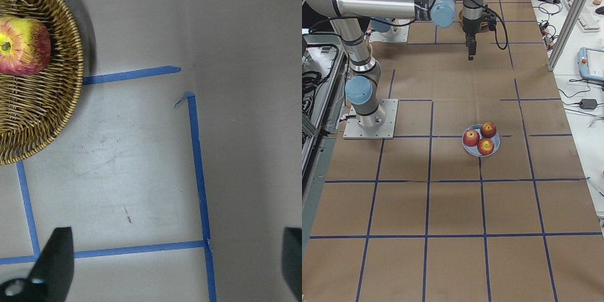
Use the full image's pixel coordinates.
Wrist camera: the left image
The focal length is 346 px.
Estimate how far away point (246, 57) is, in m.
0.416
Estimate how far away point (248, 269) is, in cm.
47.4
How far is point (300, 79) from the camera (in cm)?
41.7
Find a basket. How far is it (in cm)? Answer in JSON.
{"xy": [0, 147], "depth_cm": 43.7}
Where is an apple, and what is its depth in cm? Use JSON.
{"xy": [14, 45], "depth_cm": 36.1}
